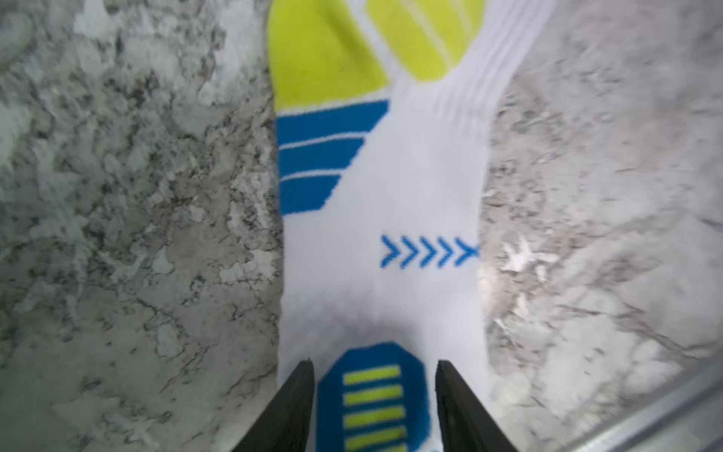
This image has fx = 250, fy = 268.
What distance is pixel (550, 282) from the camera at, in centimetres?
Answer:
12.7 cm
Distance of pixel (303, 213) from the lens, in centimetres?
Answer:
11.2 cm
depth from camera for pixel (415, 101)
[centimetres]
Answer:
11.6 cm
Let me check the distance from pixel (640, 53) to pixel (415, 101). [centimetres]
Answer:
12.1 cm
For the log: distance between pixel (550, 282) and pixel (639, 199), in centimetres?
Answer:
6.4 cm
How far off is pixel (640, 53) from whoever took this picture, in centimetres?
Answer:
12.9 cm
camera to pixel (639, 199) distance pls
[centimetres]
Answer:
13.1 cm
